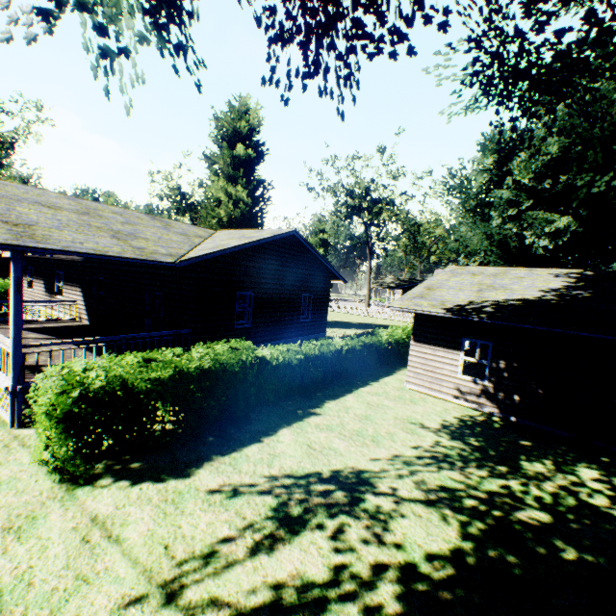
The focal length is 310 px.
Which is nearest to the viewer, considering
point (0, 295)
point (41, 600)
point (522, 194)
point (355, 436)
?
point (41, 600)

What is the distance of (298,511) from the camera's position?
5738 millimetres

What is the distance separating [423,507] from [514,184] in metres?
23.1

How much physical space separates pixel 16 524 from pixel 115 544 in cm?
171

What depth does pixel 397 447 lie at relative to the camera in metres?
8.43

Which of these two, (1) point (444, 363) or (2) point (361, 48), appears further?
(1) point (444, 363)

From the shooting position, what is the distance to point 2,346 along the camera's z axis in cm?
803

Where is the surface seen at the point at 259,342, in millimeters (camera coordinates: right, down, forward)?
(-2331, 1639, 14773)

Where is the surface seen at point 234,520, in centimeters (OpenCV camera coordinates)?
(-129, 372, 540)

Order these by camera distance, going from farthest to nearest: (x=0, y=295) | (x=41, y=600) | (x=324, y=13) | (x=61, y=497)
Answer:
(x=0, y=295) → (x=324, y=13) → (x=61, y=497) → (x=41, y=600)

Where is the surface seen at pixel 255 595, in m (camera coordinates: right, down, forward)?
(-0.71, 3.87, 4.15)

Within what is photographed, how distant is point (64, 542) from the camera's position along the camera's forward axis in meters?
4.68

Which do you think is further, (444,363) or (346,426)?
(444,363)

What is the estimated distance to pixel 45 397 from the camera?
5.63 meters

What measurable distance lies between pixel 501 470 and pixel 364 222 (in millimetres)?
40072

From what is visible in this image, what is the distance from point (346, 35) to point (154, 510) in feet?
32.7

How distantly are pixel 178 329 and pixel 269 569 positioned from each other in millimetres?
9223

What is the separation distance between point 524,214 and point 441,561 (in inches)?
914

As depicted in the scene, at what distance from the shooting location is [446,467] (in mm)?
7660

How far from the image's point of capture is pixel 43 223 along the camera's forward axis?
844cm

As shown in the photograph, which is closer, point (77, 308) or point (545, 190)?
point (77, 308)

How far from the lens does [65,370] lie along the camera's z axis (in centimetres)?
609

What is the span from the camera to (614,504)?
22.3ft
